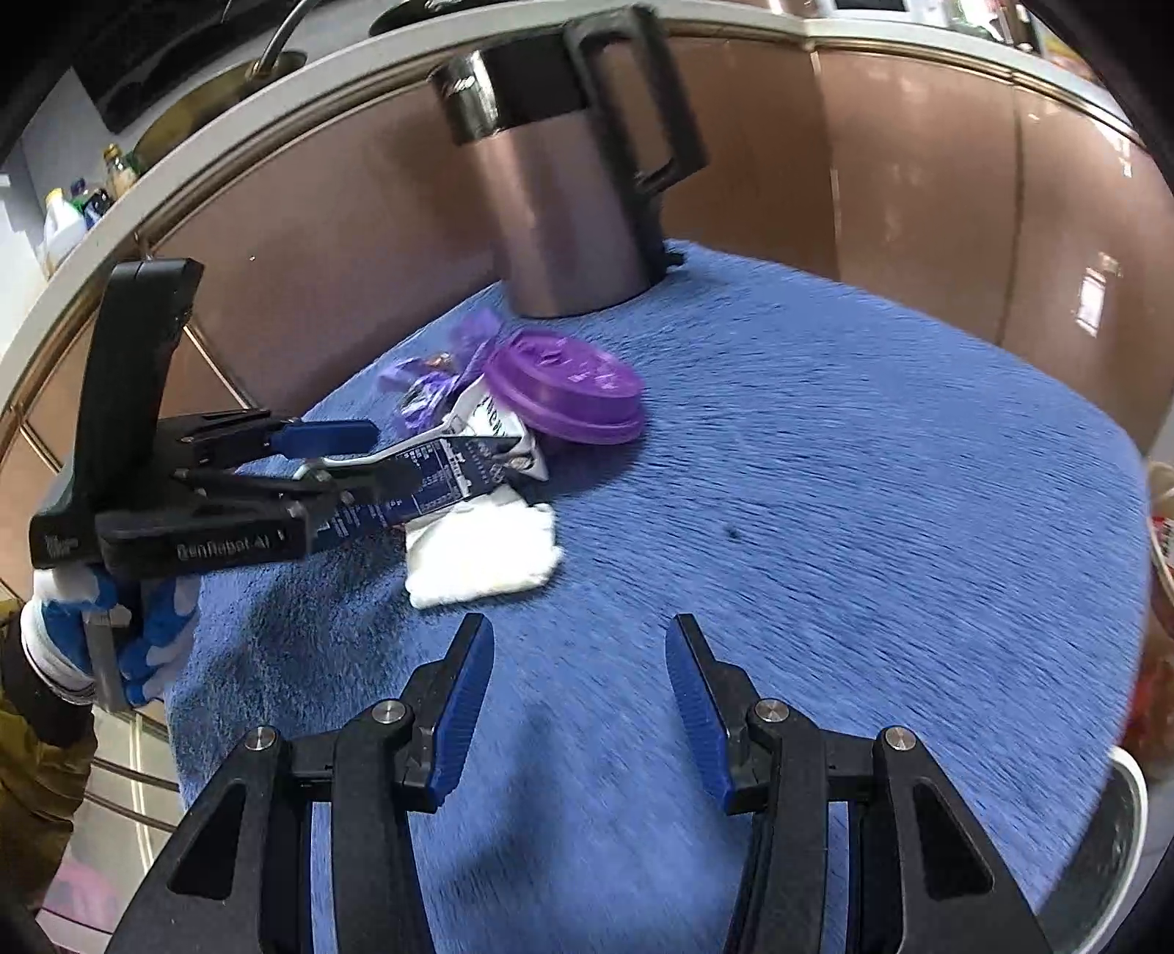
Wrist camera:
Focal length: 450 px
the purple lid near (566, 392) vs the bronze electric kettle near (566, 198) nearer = purple lid
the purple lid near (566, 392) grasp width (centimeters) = 8
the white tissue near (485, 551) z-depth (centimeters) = 19
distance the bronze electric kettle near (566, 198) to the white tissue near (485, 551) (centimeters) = 26
